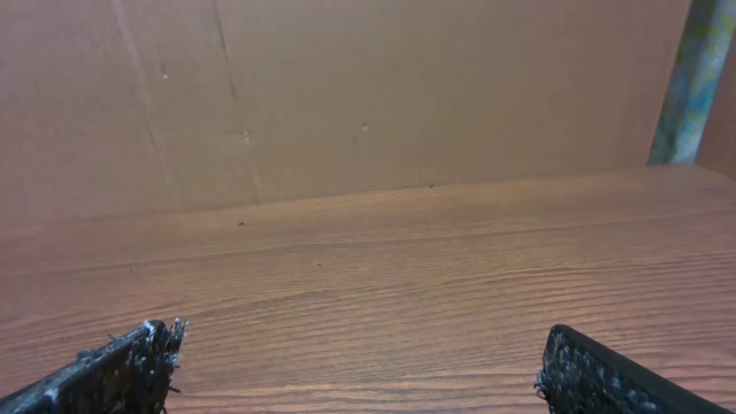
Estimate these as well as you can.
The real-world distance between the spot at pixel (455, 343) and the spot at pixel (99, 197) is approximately 63.5 cm.
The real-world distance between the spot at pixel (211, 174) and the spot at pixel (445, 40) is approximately 42.6 cm.
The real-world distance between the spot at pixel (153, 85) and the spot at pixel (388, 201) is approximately 40.0 cm.
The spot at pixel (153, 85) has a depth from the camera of 56.3 cm.
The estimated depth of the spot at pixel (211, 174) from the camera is 62.2 cm.
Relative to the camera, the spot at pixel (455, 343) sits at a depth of 32.4 cm.
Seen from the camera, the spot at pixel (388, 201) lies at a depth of 59.5 cm.
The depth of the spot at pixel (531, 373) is 28.9 cm.
